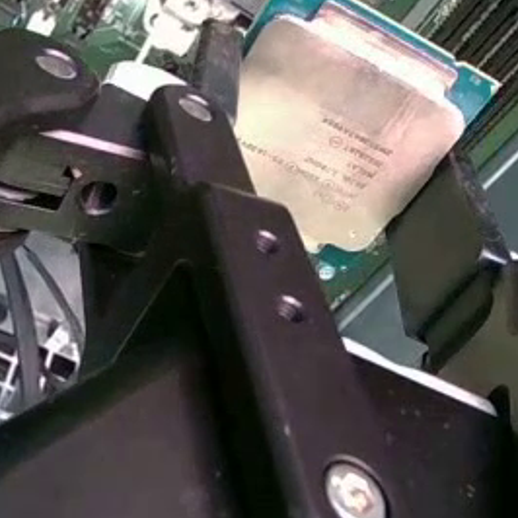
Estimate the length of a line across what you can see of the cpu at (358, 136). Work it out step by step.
Actual span ≈ 4.3 cm
Edges: (241, 60), (426, 180)
Span in pixels = √((426 - 241)² + (180 - 60)²) = 221 px
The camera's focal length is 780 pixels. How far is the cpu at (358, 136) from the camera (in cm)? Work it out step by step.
Distance = focal length · actual span / span in pixels = 780 · 4.3 / 221 = 15.2 cm
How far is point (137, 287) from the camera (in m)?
0.096
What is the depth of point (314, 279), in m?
0.084
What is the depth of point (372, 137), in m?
0.145
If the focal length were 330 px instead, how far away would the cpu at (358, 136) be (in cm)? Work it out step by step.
Distance = focal length · actual span / span in pixels = 330 · 4.3 / 221 = 6.4 cm
